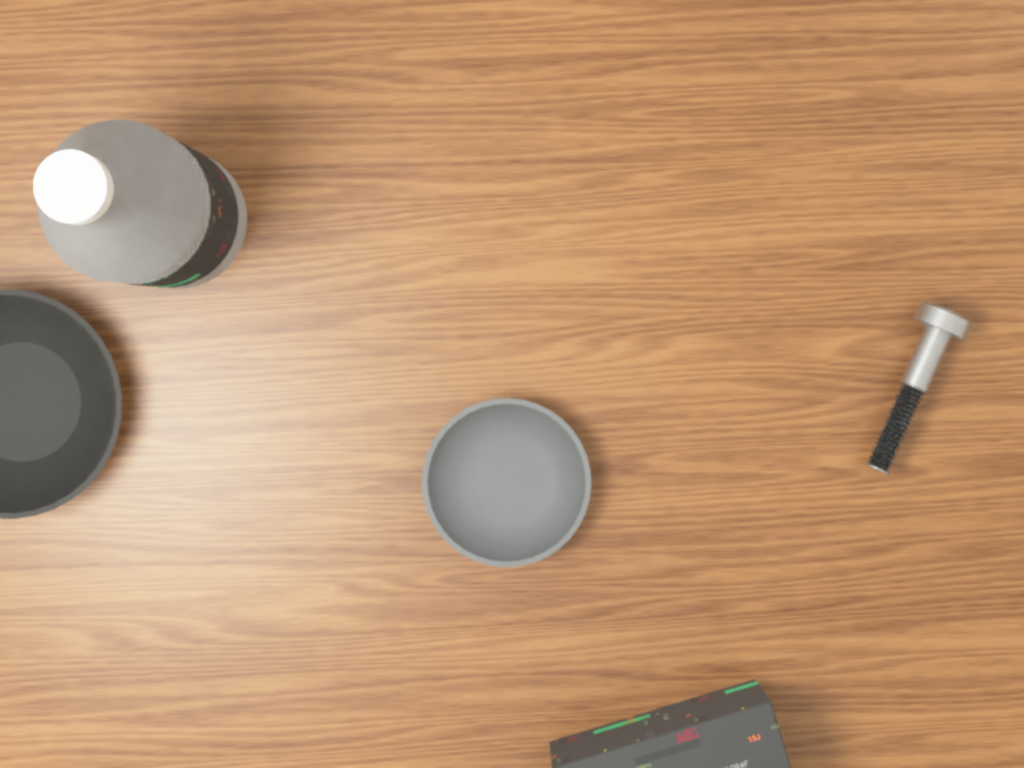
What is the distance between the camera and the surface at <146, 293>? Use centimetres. 122 centimeters
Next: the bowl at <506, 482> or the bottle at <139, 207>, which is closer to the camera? the bottle
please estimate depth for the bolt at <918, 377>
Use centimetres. 120 centimeters
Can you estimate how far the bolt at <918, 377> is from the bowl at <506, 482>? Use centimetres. 23 centimeters
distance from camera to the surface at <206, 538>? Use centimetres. 122 centimeters
